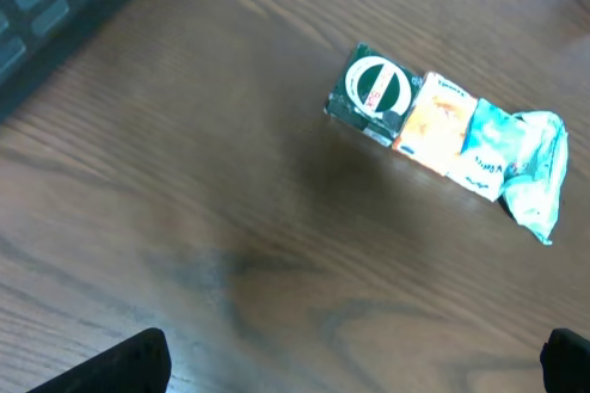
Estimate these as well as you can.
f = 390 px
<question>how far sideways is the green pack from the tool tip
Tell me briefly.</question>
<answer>Maybe 0.6 in to the right.</answer>
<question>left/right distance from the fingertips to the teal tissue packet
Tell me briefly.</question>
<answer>5.2 in to the right, more or less.</answer>
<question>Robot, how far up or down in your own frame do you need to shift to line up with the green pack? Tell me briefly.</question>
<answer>0.9 in up relative to the gripper axis.</answer>
